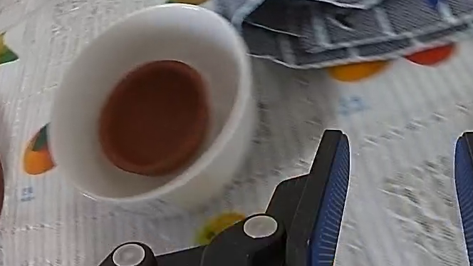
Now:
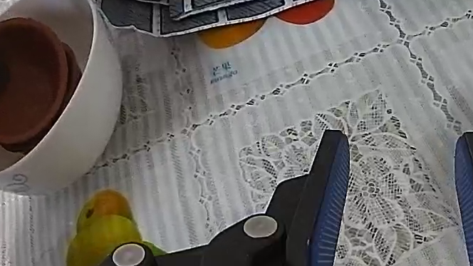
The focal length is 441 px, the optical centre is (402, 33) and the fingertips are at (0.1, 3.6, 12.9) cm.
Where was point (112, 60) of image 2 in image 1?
[247, 88]
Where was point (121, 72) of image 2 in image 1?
[252, 99]
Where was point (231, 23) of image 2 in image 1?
[364, 60]
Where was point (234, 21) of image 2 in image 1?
[366, 58]
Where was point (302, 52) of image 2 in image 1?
[431, 92]
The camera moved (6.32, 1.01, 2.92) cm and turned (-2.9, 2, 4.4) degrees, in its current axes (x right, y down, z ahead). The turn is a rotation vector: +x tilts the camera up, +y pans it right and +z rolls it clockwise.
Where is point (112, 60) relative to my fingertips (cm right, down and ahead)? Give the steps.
Same point in image 1: (247, 88)
Lens distortion: too large to triangulate
Depth ≈ 18.4 cm
Right of the camera ≈ -14.4 cm
Down from the camera ≈ 1.3 cm
Offset = (right, down, depth) - fingertips = (-14.4, 1.3, 18.4) - (0.1, 3.6, 12.9) = (-14.5, -2.3, 5.5) cm
Between the fingers? no
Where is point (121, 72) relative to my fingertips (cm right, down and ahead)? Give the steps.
Same point in image 1: (252, 99)
Lens distortion: too large to triangulate
Depth ≈ 19.9 cm
Right of the camera ≈ -14.9 cm
Down from the camera ≈ 2.1 cm
Offset = (right, down, depth) - fingertips = (-14.9, 2.1, 19.9) - (0.1, 3.6, 12.9) = (-15.0, -1.5, 7.0) cm
Between the fingers? no
